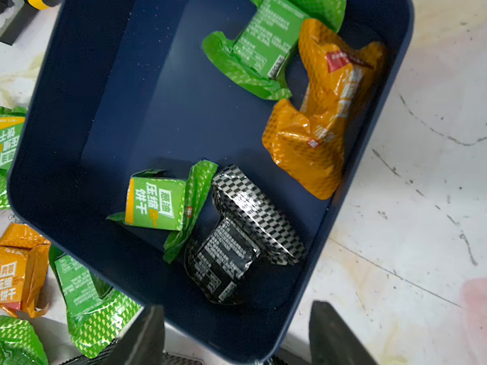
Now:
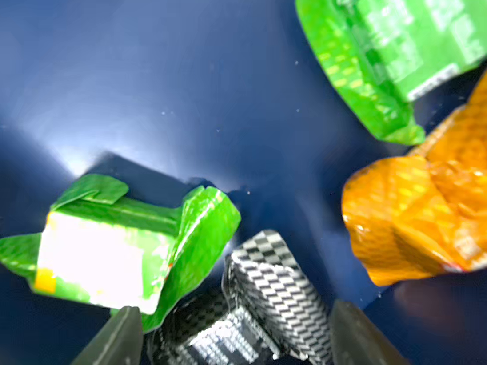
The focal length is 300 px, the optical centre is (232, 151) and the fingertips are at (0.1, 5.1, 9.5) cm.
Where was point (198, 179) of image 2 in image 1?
[199, 158]
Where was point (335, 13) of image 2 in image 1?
[230, 57]
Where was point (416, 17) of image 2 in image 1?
[256, 44]
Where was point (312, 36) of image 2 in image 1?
[221, 69]
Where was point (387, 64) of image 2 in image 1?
[253, 66]
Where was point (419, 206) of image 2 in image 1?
[289, 120]
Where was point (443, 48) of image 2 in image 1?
[272, 51]
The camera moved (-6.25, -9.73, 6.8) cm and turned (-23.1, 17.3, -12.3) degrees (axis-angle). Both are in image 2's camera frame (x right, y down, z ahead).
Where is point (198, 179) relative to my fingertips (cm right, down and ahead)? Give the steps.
In image 1: (199, 158)
Lens distortion: small
Without the rotation = (199, 158) rotated by (23.1, -17.3, 12.3) degrees = (107, 6)
Parallax in y = 6 - 179 = -173 px
Pixels from centre = 6 - 151 = -145 px
Depth = (focal length × move down - pixels from centre × move ahead) / parallax = (300 × (-9.73) - (-145) × 6.8) / (-173) = (-2919 - (-986)) / (-173) = -1933 / (-173) = 11.2 cm
Right of the camera = (x - centre x) × depth / focal length = (198 - 232) × 11.2 / 300 = -1.3 cm
Down from the camera = (y - centre y) × depth / focal length = (179 - 151) × 11.2 / 300 = 1.0 cm
From the fingertips = (right, down, depth) - fingertips = (-1.3, 1.0, 11.2) - (0.1, 5.1, 9.5) = (-1.4, -4.1, 1.7) cm
Between the fingers? no
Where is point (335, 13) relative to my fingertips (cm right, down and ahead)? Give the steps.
In image 1: (230, 57)
Lens distortion: small
Without the rotation = (230, 57) rotated by (23.1, -17.3, 12.3) degrees = (166, -123)
Parallax in x = 166 - 335 = -169 px
Pixels from centre = 166 - 232 = -66 px
Depth = (focal length × move right - pixels from centre × move ahead) / parallax = (300 × (-6.25) - (-66) × 6.8) / (-169) = (-1875 - (-448.8)) / (-169) = -1426.2 / (-169) = 8.4 cm
Right of the camera ≈ 2.9 cm
Down from the camera ≈ -3.6 cm
From the fingertips = (right, down, depth) - fingertips = (2.9, -3.6, 8.4) - (0.1, 5.1, 9.5) = (2.8, -8.7, -1.1) cm
Between the fingers? no
